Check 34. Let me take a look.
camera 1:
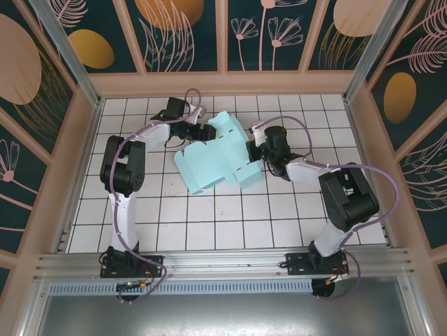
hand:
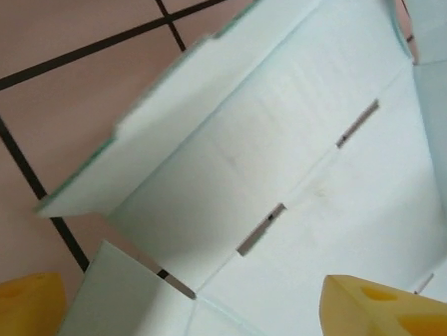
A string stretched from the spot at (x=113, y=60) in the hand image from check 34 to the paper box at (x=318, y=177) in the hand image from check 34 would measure 0.10 m.
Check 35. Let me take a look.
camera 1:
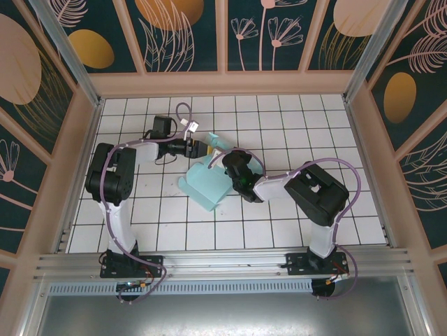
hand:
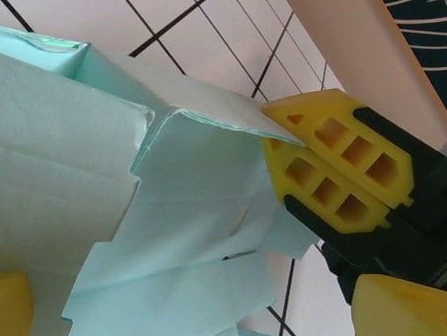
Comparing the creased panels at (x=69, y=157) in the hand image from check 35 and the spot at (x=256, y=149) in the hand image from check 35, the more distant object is the spot at (x=256, y=149) in the hand image from check 35.
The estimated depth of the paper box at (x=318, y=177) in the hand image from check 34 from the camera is 0.13 m.
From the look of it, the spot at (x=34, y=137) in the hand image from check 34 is 0.14 m from the camera.
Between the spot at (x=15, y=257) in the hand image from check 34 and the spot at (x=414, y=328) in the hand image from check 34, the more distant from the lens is the spot at (x=15, y=257) in the hand image from check 34.
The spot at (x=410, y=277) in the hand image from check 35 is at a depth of 0.16 m.
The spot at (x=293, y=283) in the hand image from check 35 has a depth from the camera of 0.31 m.
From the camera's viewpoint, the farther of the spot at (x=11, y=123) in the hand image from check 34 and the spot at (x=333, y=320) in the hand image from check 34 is the spot at (x=11, y=123) in the hand image from check 34.
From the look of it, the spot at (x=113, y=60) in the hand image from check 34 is 0.17 m from the camera.
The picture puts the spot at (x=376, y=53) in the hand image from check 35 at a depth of 0.69 m.
